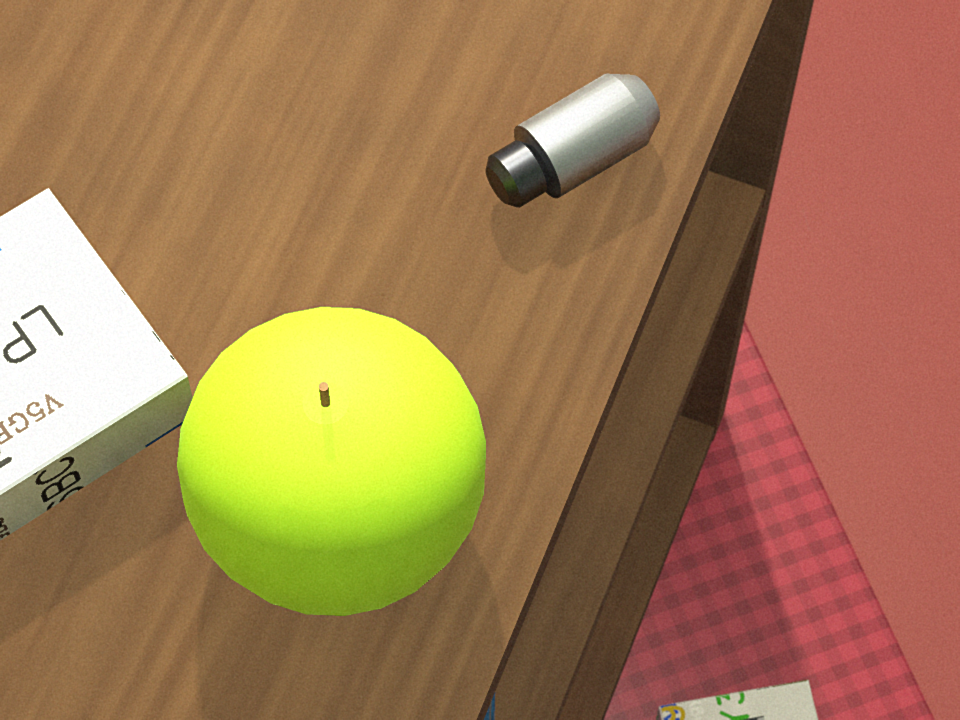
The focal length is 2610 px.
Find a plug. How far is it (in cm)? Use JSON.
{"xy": [574, 140], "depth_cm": 74.5}
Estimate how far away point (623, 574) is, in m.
1.212
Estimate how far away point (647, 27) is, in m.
0.788
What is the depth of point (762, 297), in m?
2.029
